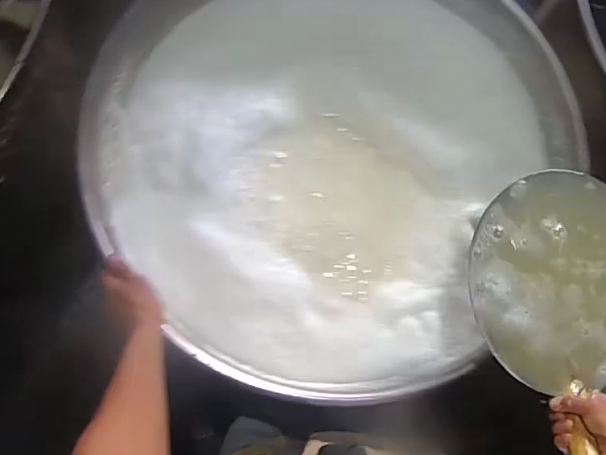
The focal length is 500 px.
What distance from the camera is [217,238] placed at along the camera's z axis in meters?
0.751

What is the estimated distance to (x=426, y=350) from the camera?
2.301ft

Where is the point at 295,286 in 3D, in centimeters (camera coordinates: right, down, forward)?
(-1.1, 8.8, 73.9)

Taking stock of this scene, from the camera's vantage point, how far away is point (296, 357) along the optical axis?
698mm

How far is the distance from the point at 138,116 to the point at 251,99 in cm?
18.8

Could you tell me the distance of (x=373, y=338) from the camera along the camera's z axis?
71.2 cm

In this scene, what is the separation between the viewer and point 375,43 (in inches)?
32.30

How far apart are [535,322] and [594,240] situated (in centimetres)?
13.8

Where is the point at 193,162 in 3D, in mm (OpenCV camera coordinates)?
(-174, -100, 767)

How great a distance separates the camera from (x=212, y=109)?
78.5 cm

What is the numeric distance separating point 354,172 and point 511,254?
30.6 cm

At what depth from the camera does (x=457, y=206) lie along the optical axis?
77.4cm

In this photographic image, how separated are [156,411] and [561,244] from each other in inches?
19.65

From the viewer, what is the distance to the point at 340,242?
2.486 feet

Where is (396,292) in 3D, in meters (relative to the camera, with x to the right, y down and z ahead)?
(0.140, 0.099, 0.738)

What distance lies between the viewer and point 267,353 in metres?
0.698
